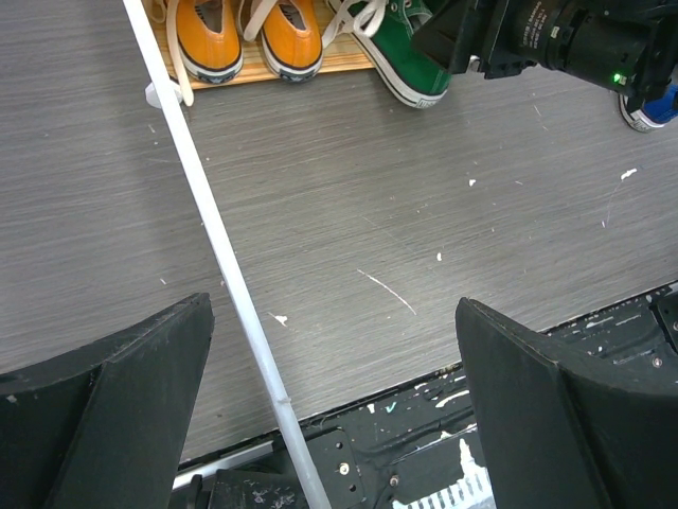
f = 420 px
What's the 3D distance the spot at pixel (48, 467) to the spot at pixel (118, 235), in mm? A rough figure will do. Leave out the unit. -> 388
What's the 3D distance the spot at pixel (38, 280) to the spot at pixel (534, 488), in mm? A rough figure will do. Leave out the unit. -> 440
What's the 3D distance the spot at pixel (268, 136) to the spot at pixel (509, 66), in mm? A rough figure will do. Leave out the unit. -> 253
Looking from the camera, how much further away is the spot at pixel (38, 280) than the spot at pixel (534, 488), in mm? A rough figure will do. Leave out the unit. -> 294
Given 40 mm, is the spot at pixel (48, 467) nearer the camera than that? True or false? -> False.
Relative to the camera, is the spot at pixel (268, 136) nearer than the spot at pixel (509, 66)? True or false? -> False.
What's the distance to the spot at pixel (118, 235) from the camera position, in mm? A rough figure will do. Leave out the unit. -> 409
What's the distance to the spot at pixel (297, 384) from the camera position, in mm? A rough figure will do. Leave out the unit. -> 410
